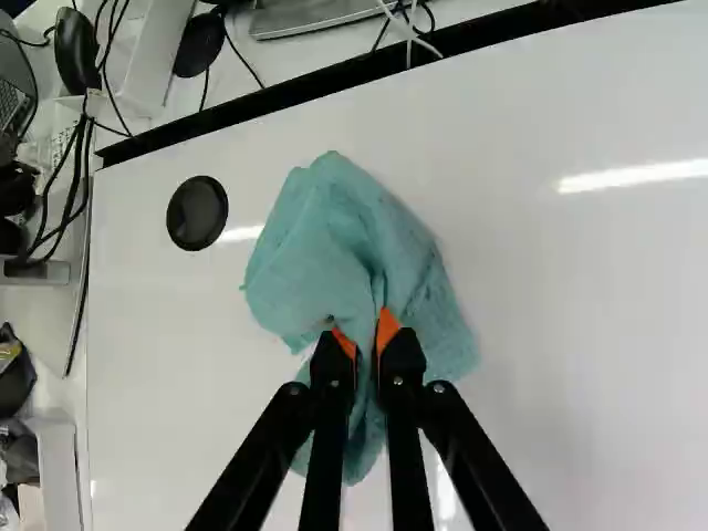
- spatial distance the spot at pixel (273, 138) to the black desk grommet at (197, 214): 0.124 m.
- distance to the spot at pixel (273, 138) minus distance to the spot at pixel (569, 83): 0.073 m.
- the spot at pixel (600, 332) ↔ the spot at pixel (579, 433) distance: 0.076 m.
